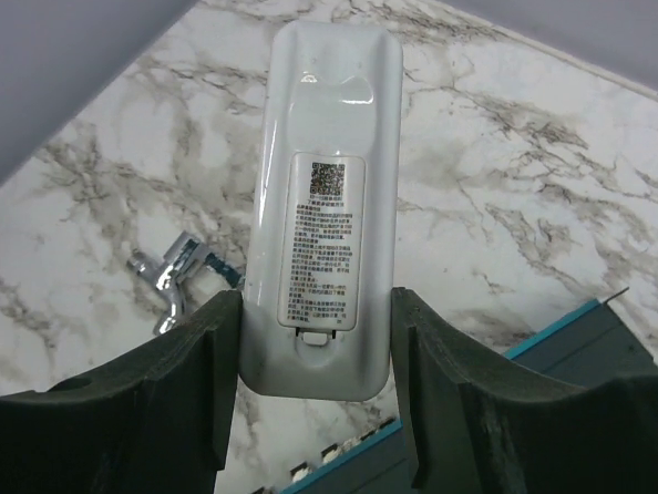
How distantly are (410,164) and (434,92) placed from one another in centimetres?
8.1

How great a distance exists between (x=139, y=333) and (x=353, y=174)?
0.950 ft

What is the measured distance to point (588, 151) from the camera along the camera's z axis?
356 mm

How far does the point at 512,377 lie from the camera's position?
0.243 ft

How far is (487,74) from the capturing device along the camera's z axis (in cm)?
39.9

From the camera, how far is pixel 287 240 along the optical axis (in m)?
0.137

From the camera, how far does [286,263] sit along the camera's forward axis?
0.445 feet

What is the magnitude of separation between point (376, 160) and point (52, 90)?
473 mm

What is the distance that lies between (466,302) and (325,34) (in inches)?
9.28

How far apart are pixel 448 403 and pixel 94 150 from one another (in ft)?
1.518

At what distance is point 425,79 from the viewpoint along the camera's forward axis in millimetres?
408

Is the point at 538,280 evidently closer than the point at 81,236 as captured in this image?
Yes

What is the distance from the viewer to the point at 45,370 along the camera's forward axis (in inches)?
14.18

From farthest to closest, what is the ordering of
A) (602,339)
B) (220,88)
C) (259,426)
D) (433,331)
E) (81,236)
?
1. (220,88)
2. (81,236)
3. (259,426)
4. (602,339)
5. (433,331)

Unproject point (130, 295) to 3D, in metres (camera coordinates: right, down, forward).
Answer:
(-0.170, 0.041, 0.373)

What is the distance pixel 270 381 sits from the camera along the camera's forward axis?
0.433ft

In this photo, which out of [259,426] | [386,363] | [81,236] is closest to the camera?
[386,363]

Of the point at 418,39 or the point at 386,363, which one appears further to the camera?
the point at 418,39

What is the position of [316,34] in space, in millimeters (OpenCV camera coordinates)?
(-4, -74, 151)

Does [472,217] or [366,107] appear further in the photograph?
[472,217]

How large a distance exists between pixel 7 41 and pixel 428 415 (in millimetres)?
517

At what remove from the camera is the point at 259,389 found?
132 mm

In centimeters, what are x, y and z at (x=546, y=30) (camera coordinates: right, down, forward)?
(20.4, -20.3, 39.9)
